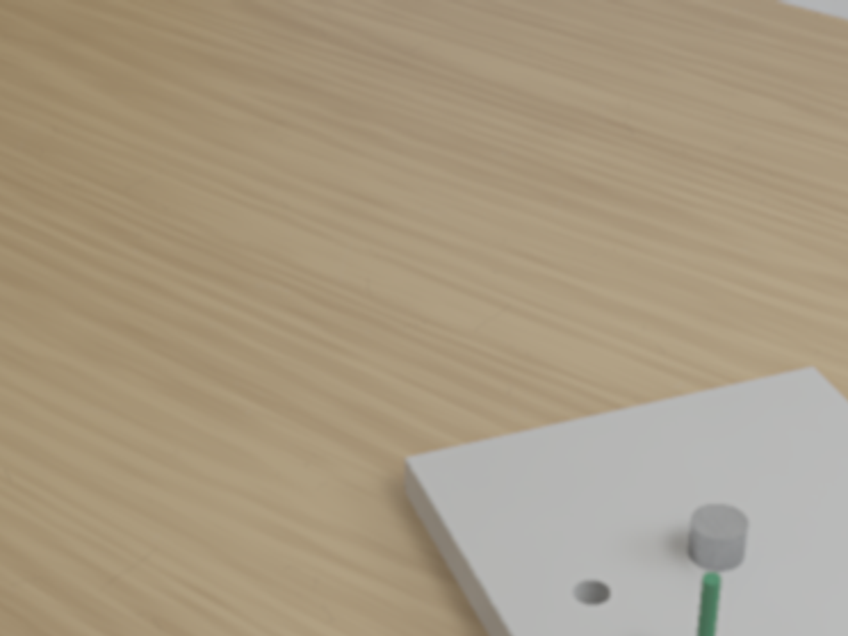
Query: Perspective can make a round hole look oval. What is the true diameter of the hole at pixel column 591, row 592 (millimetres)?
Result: approximately 10 millimeters
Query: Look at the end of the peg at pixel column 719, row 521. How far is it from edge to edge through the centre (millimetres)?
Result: approximately 15 millimeters
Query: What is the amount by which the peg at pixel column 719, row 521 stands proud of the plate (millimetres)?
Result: approximately 11 millimeters
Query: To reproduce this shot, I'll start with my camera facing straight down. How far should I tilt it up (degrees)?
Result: approximately 59 degrees
